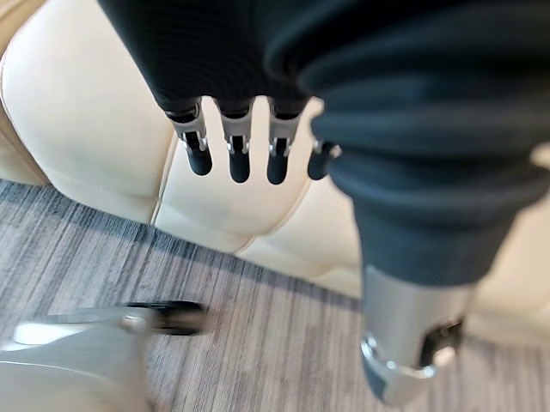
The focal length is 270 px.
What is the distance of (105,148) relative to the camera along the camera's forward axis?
33.7 cm

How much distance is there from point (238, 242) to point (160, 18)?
47.7cm

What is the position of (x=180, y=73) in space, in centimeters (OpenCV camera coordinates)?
(-2.9, -4.3, 7.7)

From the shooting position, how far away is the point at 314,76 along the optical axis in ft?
0.199

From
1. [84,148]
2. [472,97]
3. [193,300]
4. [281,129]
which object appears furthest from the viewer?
[193,300]

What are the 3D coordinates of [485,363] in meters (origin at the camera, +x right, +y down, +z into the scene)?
(0.730, 0.507, 0.964)

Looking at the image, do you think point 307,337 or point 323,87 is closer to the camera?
point 323,87

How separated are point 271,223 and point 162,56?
1.185 ft

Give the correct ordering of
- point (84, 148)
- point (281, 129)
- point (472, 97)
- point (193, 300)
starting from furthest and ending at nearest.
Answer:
point (193, 300) > point (84, 148) > point (281, 129) > point (472, 97)

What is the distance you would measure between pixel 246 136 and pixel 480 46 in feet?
0.452

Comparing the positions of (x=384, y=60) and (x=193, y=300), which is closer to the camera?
(x=384, y=60)

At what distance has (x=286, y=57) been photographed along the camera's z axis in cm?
6.1

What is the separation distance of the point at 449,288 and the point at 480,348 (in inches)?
48.03

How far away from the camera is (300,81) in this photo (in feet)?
0.214

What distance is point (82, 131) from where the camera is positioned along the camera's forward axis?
31.7 centimetres

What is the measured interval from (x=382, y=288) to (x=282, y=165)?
5.09 inches

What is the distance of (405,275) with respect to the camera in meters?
0.065

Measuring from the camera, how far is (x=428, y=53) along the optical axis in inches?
1.75

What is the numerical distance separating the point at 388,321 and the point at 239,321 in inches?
25.73

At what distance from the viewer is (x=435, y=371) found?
0.254ft

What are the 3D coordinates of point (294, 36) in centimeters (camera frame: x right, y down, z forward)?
(0.3, -3.8, 5.4)

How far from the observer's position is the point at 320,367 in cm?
73.3
